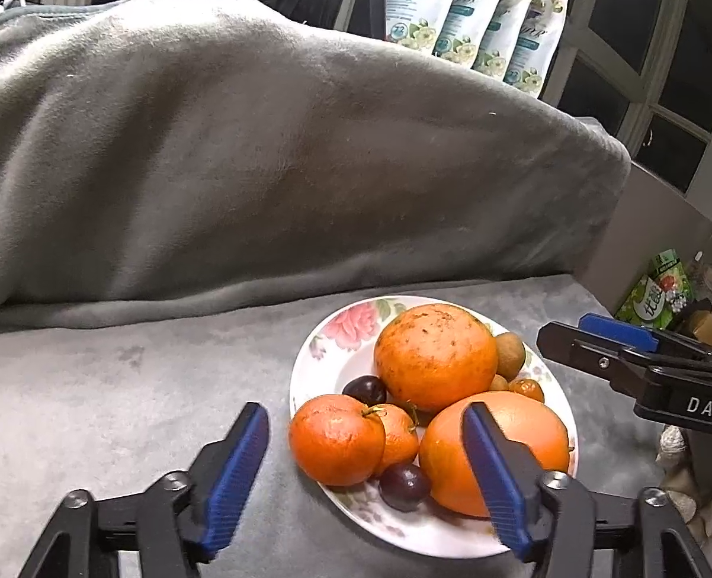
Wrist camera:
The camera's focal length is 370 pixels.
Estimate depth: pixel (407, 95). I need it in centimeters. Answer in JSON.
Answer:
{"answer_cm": 22}
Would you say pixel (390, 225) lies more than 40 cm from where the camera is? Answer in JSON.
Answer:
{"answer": false}
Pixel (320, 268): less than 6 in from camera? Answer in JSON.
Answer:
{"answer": false}
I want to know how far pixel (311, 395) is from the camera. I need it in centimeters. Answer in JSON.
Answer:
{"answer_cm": 18}
